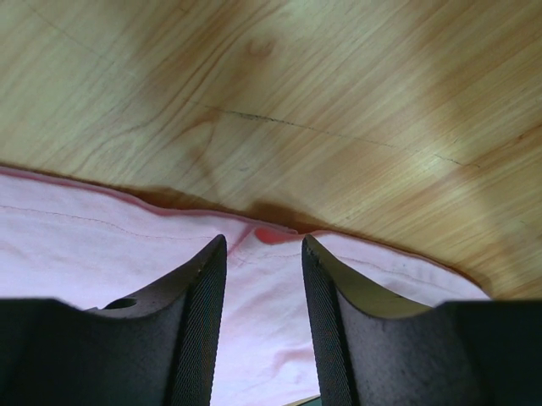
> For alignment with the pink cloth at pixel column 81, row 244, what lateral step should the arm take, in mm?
left 84 millimetres
